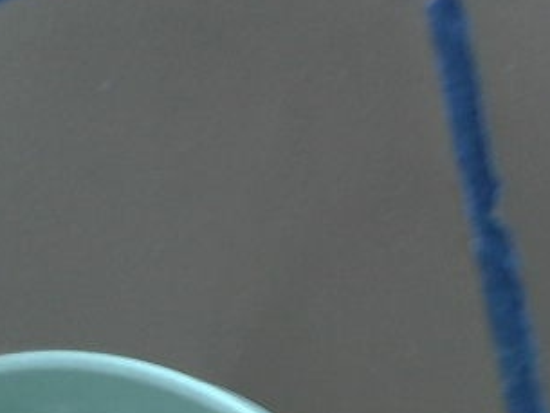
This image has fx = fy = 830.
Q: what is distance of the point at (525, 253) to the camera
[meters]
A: 0.199 meters
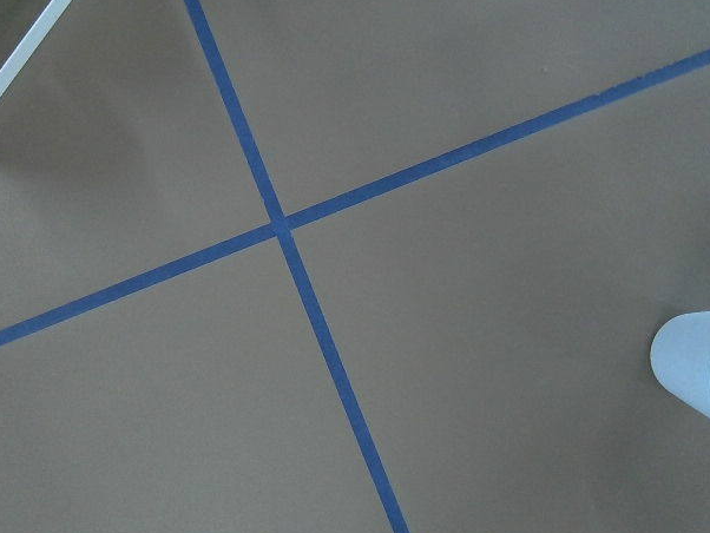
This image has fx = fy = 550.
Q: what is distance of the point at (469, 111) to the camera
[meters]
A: 0.375 meters
